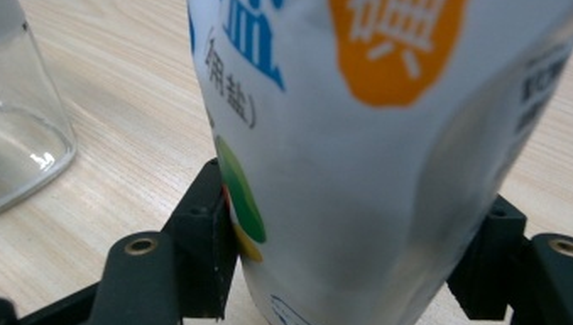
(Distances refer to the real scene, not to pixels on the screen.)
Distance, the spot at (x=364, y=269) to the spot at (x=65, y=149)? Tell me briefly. Approximately 0.162 m.
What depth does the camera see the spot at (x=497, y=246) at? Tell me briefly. Its depth is about 0.071 m.
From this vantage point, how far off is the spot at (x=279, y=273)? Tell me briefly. That's 0.072 m.
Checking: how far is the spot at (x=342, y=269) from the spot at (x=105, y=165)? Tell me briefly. About 0.153 m.
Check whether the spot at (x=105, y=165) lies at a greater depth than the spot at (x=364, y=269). Yes
